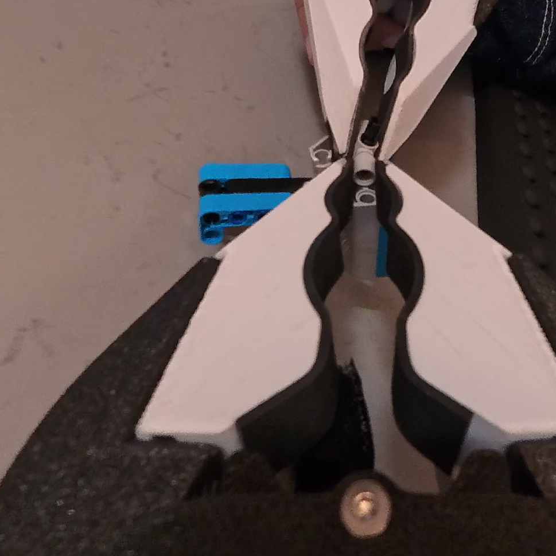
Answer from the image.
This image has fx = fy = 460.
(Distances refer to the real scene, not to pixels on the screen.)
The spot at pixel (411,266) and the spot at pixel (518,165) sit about 21.3 cm from each other.
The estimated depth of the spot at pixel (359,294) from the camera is 19.8 cm.
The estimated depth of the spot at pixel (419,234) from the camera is 9.7 cm.
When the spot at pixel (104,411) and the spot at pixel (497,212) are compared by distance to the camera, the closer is the spot at pixel (104,411).
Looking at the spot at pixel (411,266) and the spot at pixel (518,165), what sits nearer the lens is the spot at pixel (411,266).
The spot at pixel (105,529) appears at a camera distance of 6.3 cm.
